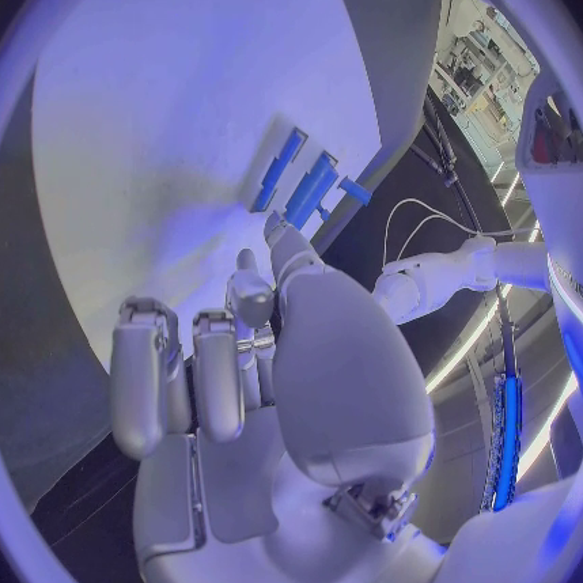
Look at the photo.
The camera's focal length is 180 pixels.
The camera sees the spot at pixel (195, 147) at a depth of 6.6 centimetres.
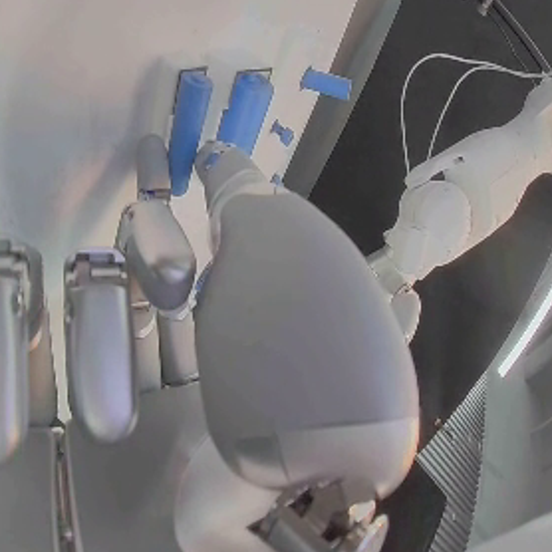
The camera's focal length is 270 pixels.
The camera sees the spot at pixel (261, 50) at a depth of 15.0 centimetres.
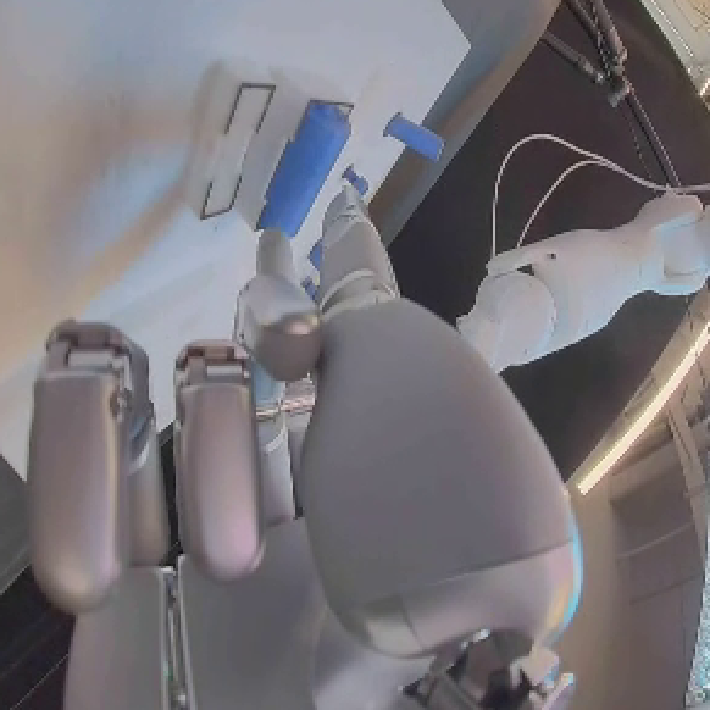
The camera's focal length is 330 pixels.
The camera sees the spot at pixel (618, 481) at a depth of 263.7 centimetres.
